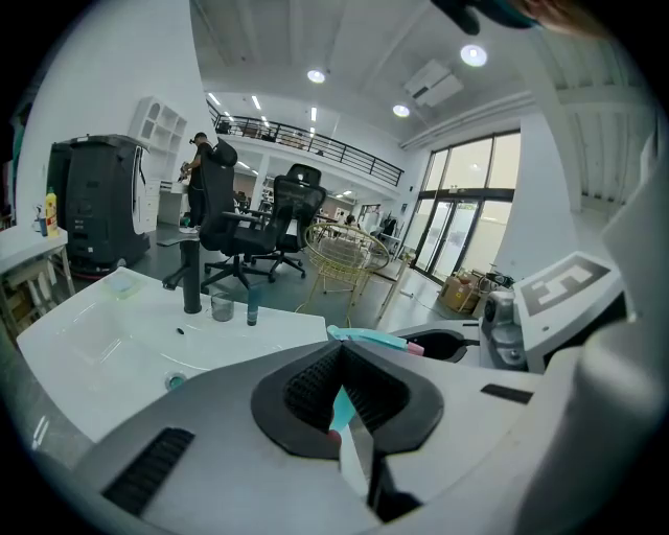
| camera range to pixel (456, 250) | 336.0 centimeters |
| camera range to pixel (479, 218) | 282.1 centimeters |
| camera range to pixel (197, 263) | 26.6 centimeters |
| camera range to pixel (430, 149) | 435.5 centimeters |
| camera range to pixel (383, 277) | 139.4 centimeters |
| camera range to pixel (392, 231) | 526.4 centimeters |
